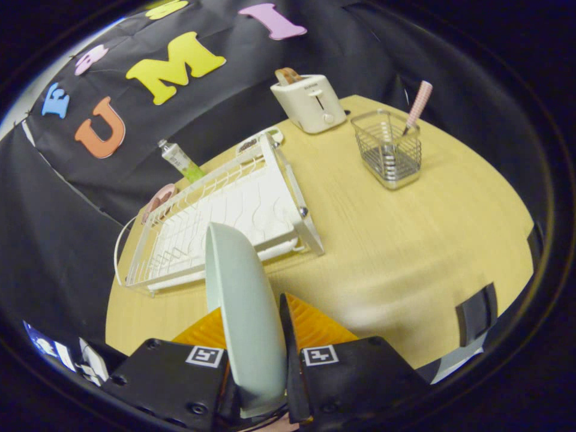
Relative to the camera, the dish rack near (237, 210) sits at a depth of 0.392m.
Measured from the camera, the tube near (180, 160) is 0.506m away.
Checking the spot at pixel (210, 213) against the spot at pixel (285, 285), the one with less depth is the spot at pixel (285, 285).
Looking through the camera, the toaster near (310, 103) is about 0.398m away.
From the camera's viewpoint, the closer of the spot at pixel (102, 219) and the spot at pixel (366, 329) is the spot at pixel (366, 329).
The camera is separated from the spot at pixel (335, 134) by 0.481m.
